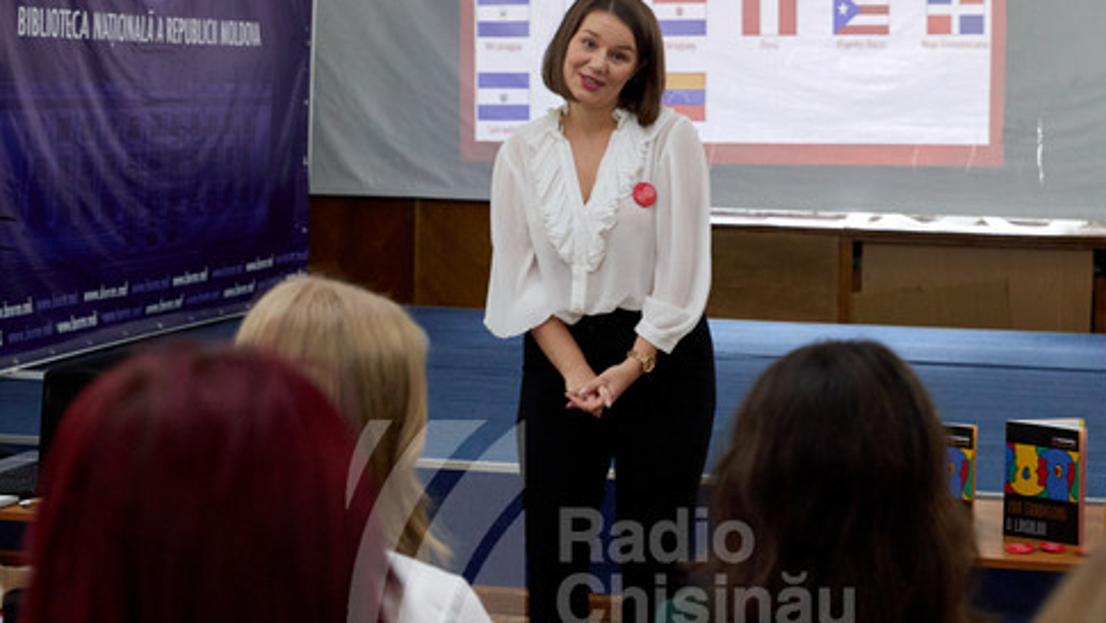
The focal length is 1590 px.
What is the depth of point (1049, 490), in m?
2.600
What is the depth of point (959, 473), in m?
2.670
